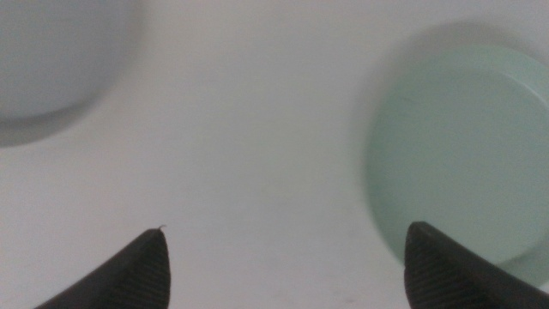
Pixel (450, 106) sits 30.5cm from the camera.
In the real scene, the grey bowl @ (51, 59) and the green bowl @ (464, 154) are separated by 31.1cm, point to point.
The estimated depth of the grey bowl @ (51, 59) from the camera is 27.0cm.
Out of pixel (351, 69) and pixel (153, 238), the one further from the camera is pixel (351, 69).
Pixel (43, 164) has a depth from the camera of 26.9cm.
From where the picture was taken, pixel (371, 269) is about 29.3cm away.
